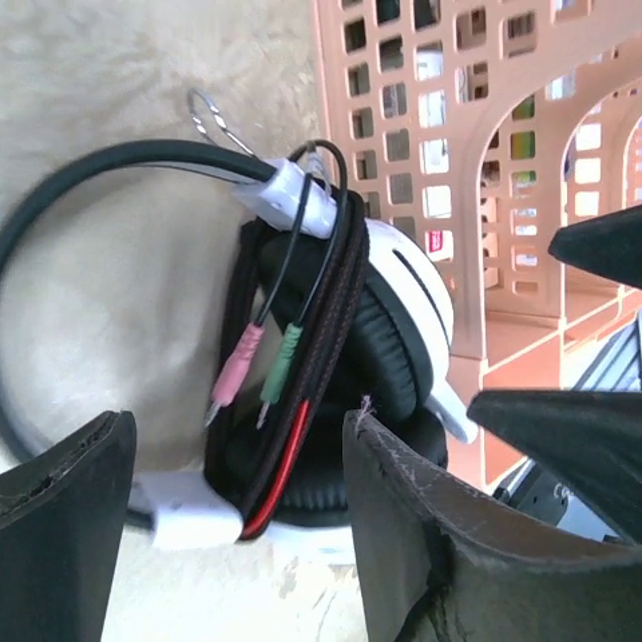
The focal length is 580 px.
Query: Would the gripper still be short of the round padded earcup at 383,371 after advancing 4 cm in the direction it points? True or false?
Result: true
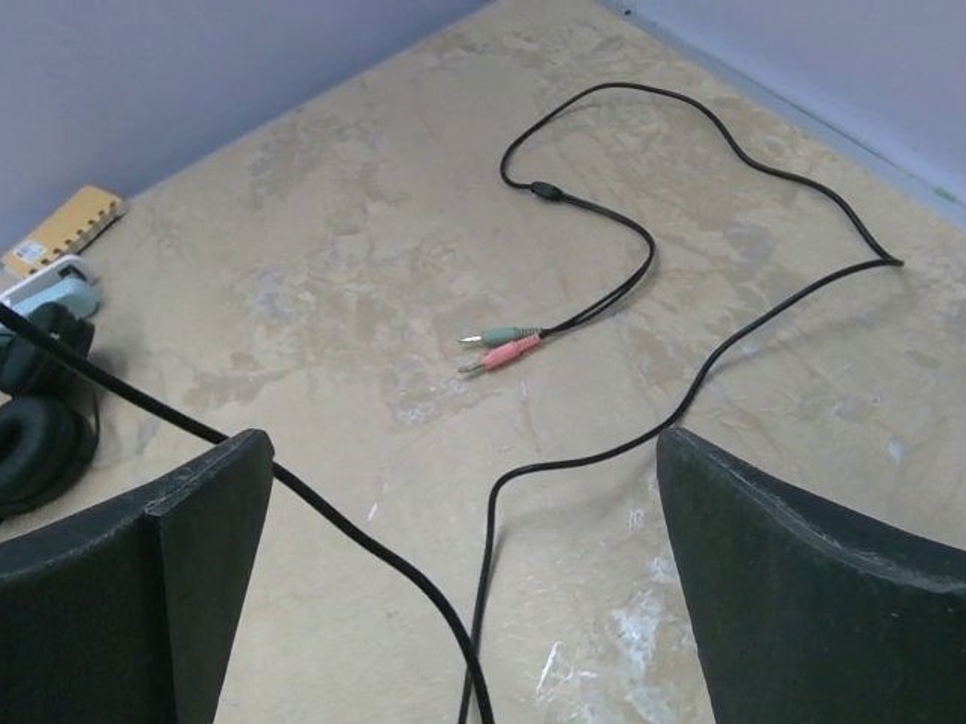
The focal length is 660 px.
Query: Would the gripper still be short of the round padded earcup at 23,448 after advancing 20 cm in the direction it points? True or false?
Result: false
